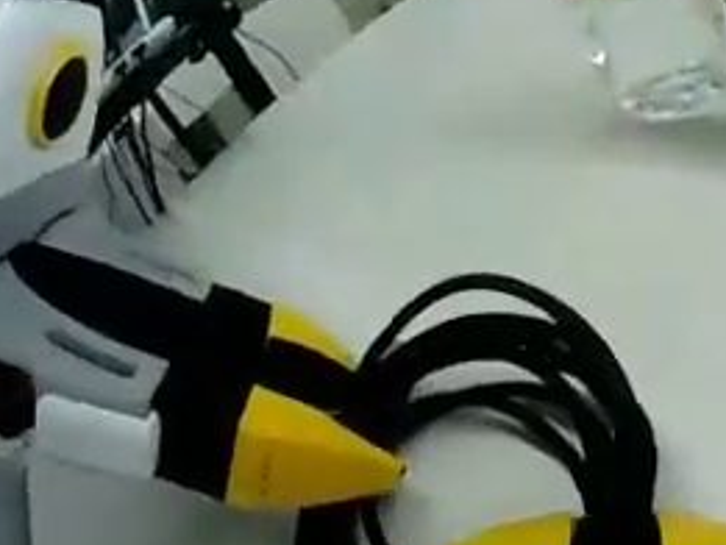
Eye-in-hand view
The estimated depth of point (446,4) from the camera is 21 inches.
The estimated depth of point (324,276) from the camera is 11 inches.
The estimated depth of point (532,193) from the camera is 9 inches.
The estimated depth of point (671,499) from the camera is 4 inches.
The estimated depth of point (285,443) from the camera is 6 inches.
The estimated depth of point (376,168) from the camera is 13 inches.
